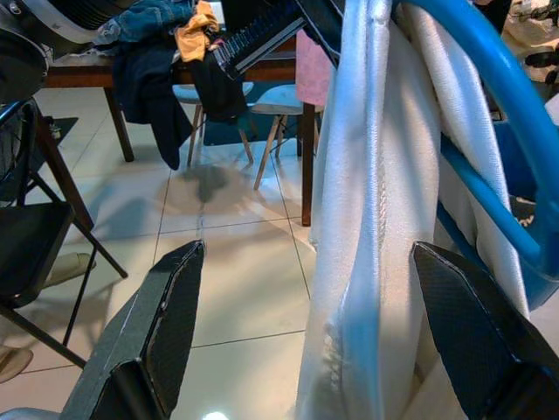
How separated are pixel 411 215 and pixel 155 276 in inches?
3.21

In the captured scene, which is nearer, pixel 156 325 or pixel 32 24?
pixel 156 325

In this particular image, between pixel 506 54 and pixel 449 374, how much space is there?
0.252 feet

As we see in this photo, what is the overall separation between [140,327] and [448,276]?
0.248ft

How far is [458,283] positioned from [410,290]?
1.32 inches

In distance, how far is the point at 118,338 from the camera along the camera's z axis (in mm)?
72

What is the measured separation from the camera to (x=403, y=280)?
0.12 m

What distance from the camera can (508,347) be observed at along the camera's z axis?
0.221ft

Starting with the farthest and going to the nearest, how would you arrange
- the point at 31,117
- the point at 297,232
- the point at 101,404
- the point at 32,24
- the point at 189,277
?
the point at 297,232, the point at 31,117, the point at 32,24, the point at 189,277, the point at 101,404

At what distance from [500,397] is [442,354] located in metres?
0.02

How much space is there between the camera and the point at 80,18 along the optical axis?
250 mm

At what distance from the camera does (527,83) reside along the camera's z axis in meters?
0.08

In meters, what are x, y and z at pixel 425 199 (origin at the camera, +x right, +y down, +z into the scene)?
(0.048, -0.001, 0.116)

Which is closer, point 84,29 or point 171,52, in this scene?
point 84,29

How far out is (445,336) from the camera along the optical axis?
3.58 inches

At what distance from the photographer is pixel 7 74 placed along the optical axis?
0.26 metres

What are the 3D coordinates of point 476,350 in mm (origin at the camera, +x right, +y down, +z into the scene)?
(43, 32, 77)

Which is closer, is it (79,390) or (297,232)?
(79,390)

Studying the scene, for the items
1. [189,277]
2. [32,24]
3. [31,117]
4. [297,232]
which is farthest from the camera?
[297,232]

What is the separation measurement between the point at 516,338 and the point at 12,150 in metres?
1.09

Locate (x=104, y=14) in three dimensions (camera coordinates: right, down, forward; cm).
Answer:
(-12.8, -13.6, 25.4)

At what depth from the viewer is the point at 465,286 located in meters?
0.08

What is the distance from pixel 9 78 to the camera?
25.8cm
